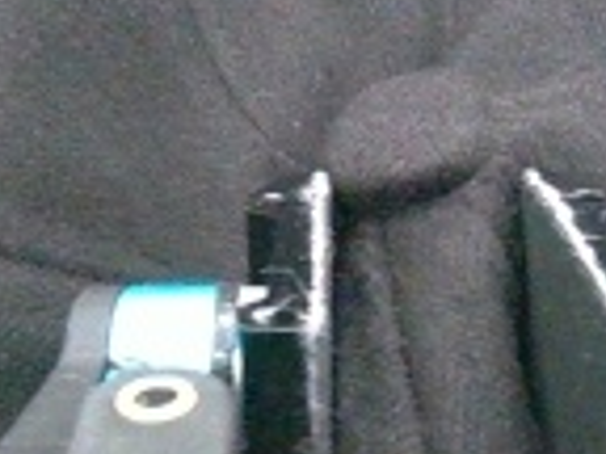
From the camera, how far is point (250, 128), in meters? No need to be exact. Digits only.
0.14
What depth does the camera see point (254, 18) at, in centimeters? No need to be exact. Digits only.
15
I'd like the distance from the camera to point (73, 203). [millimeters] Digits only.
124
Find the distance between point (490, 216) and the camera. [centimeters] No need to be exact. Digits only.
12
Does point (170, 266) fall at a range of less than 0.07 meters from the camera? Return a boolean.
false
